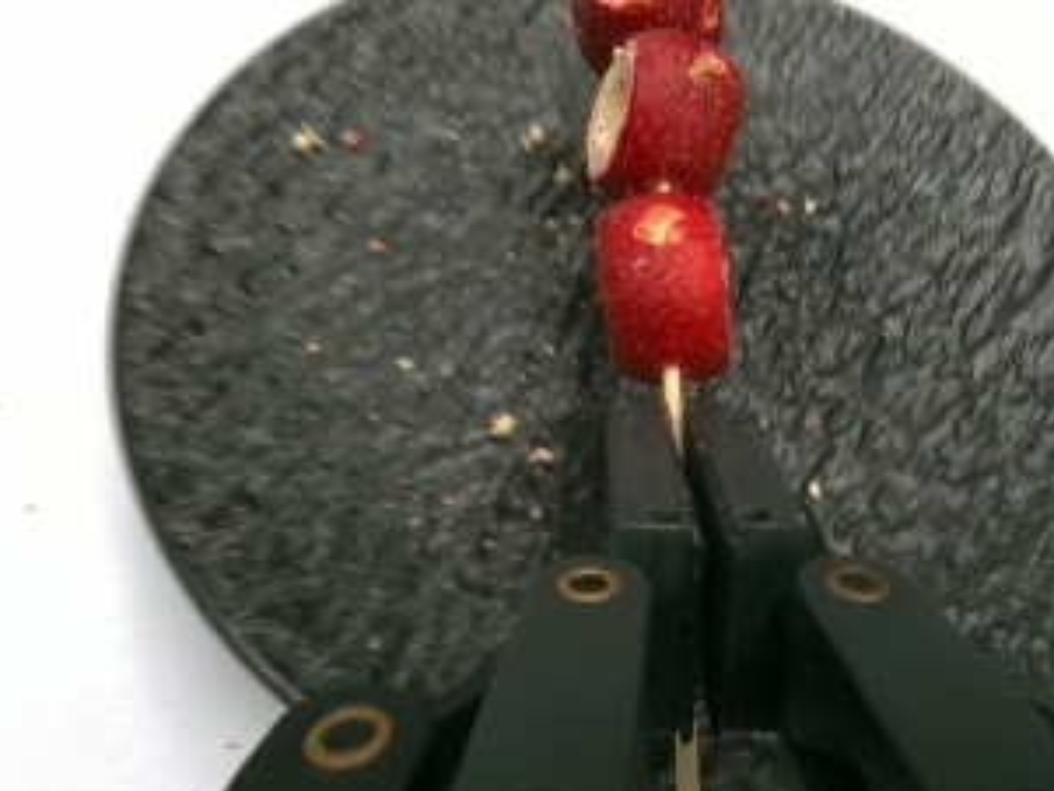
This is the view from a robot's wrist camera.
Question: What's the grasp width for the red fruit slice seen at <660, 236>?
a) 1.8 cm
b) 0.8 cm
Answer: a

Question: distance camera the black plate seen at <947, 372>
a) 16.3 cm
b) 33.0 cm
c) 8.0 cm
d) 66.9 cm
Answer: a

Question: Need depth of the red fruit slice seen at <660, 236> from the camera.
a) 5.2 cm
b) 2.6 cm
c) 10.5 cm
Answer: c

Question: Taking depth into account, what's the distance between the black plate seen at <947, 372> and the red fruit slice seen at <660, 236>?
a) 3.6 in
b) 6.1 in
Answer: a

